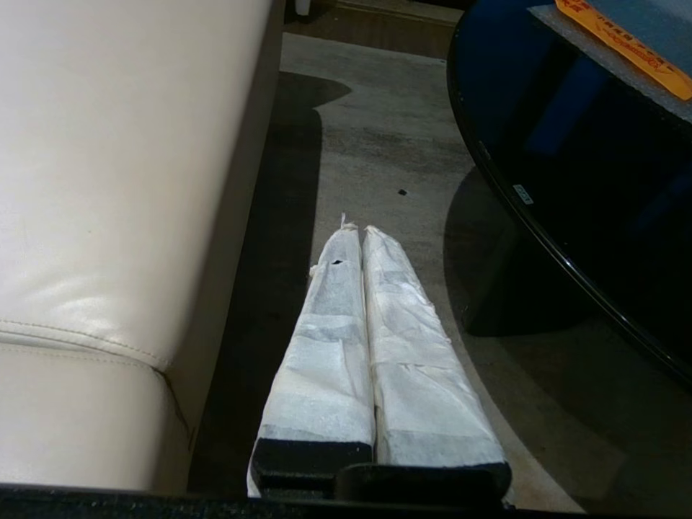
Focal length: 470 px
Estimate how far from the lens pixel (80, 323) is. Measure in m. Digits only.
0.305
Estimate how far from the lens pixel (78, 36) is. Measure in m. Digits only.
0.471
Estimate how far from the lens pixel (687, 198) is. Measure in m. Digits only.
0.499
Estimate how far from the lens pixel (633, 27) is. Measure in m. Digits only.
0.717
